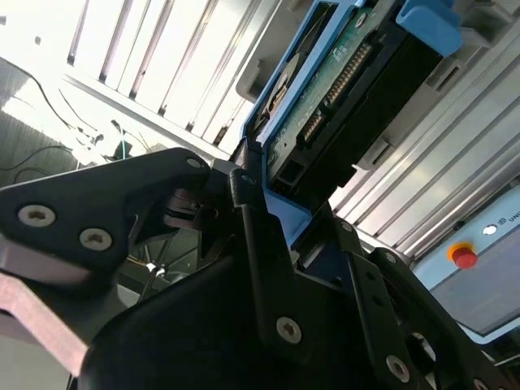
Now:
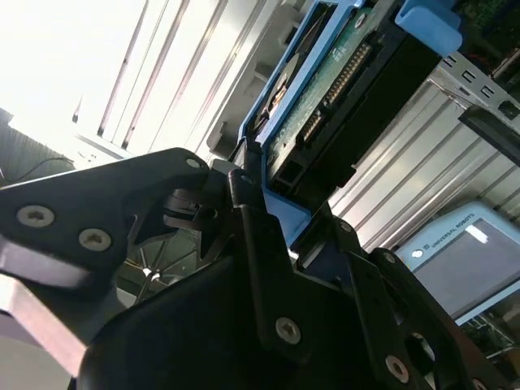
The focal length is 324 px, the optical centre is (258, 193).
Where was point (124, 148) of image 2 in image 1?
[132, 98]
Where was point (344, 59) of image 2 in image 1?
moved
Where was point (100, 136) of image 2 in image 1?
[102, 82]
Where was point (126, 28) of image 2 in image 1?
out of view
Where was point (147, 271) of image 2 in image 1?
[151, 266]
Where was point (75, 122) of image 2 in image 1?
[71, 64]
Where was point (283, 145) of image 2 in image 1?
moved
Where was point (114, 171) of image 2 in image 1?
on the gripper
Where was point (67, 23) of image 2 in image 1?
out of view
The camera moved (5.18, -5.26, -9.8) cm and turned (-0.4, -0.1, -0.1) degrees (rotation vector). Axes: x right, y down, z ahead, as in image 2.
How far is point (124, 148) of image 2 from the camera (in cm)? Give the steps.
Same point in image 1: (132, 98)
Lens distortion: small
Without the rotation = (132, 98) rotated by (0.4, 0.1, 0.1) degrees = (133, 95)
Disparity in y = 95 - 148 = -53 px
Pixels from centre = 95 - 193 = -98 px
Depth = (focal length * move down - pixels from centre * move ahead) / disparity = (324 * (-5.26) - (-98) * (-9.8)) / (-53) = (-1704.24 - 960.4) / (-53) = -2664.64 / (-53) = 50.3 cm
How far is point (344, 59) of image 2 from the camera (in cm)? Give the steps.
Same point in image 1: it moved, so can't triangulate
Estimated depth ~ 11.7 cm
